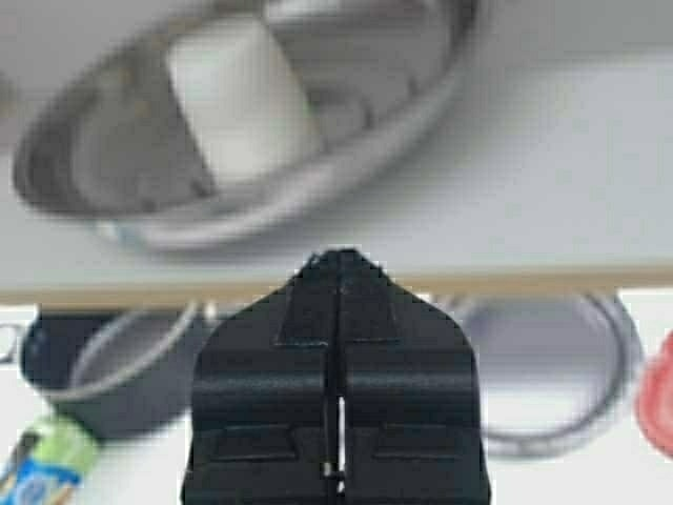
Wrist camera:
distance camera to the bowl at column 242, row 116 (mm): 373
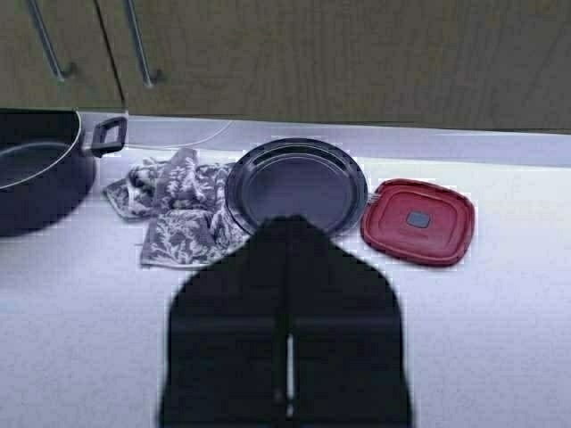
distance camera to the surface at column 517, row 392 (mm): 657
